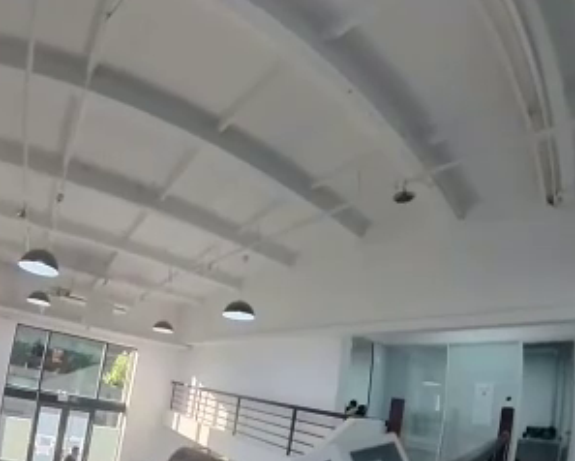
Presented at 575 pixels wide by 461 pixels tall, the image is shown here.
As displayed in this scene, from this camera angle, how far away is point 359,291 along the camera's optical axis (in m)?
3.788

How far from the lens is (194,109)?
2.440 meters

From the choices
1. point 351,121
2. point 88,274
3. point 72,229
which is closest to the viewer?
point 351,121

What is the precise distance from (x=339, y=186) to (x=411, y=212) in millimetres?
932

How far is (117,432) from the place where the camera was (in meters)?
4.319

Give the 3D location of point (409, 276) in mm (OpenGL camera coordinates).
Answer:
(1367, -441, -3508)

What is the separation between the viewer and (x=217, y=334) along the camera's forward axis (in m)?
5.034

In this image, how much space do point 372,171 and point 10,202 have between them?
170.64 inches

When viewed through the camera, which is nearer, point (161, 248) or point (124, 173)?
point (124, 173)

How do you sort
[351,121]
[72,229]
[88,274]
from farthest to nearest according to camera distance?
[88,274] > [72,229] > [351,121]

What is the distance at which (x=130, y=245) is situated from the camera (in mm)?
3938

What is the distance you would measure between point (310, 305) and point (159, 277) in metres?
2.731

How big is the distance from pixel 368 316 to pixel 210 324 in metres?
2.977

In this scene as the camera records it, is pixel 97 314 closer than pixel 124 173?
No

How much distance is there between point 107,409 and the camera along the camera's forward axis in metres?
4.353

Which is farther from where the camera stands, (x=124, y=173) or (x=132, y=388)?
(x=132, y=388)

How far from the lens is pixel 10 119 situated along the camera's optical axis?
6.601 ft

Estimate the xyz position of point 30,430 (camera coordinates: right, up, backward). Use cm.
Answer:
(-458.4, -360.2, -309.5)

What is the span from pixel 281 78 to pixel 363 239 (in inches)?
91.16

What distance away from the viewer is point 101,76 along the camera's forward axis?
6.549ft

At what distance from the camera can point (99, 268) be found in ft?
14.583

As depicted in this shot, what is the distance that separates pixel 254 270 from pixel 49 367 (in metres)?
4.406

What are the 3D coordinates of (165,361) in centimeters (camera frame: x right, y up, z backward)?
(-244.8, -272.3, -544.0)
